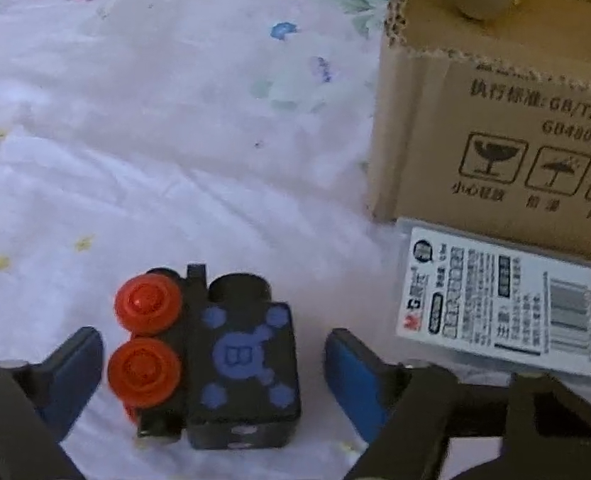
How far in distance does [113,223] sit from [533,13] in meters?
0.279

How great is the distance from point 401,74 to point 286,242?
0.247 feet

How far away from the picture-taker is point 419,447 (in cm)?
7.5

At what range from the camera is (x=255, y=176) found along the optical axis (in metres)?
0.209

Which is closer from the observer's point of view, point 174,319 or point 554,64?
point 174,319

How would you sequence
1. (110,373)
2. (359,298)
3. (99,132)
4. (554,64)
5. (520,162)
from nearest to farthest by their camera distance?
(110,373) → (520,162) → (359,298) → (99,132) → (554,64)

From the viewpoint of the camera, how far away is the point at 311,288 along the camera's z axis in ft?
0.590

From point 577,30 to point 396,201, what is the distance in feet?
0.701

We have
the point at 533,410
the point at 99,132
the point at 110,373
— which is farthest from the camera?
the point at 99,132

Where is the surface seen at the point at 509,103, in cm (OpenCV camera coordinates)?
(6.4, -3.8, 14.2)

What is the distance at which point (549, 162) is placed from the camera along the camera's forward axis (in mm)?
156

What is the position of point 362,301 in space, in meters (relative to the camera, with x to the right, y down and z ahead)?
(0.023, 0.021, 0.178)

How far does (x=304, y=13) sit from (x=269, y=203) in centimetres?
15.2

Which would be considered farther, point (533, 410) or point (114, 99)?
point (114, 99)

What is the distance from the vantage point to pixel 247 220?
19.6 centimetres

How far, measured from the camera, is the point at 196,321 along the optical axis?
13.6 centimetres

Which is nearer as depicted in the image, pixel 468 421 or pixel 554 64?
pixel 468 421

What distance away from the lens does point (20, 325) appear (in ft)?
0.534

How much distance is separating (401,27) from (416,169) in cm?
4.8

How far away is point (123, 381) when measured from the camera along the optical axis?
12.3 cm

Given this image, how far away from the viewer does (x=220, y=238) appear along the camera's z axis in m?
0.190

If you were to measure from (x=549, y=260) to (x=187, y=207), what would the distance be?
0.452ft

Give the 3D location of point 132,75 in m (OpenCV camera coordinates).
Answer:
(-0.081, -0.083, 0.248)
